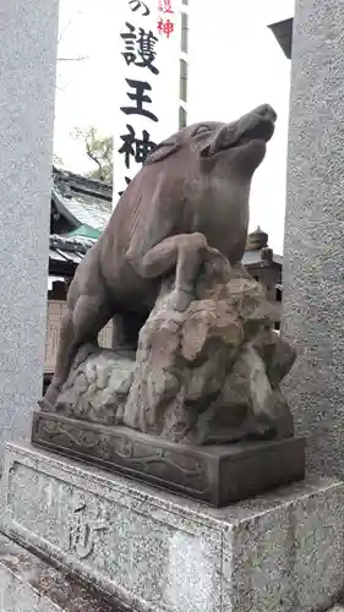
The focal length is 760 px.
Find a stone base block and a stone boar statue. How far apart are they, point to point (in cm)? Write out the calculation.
Stone base block: at (176, 459), depth ≈ 213.8 cm
Stone boar statue: at (165, 229), depth ≈ 233.2 cm
Difference across the image ≈ 66.5 cm
Depth difference = 233.2 - 213.8 = 19.4 cm
Straight-line distance = √(difference across the image² + depth difference²) = √(66.5² + 19.4²) = 69.3 cm
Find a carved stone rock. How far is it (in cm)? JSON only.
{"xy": [191, 367], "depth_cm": 211.6}
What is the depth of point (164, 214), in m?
2.327
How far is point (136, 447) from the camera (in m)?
2.246
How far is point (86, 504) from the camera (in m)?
2.349
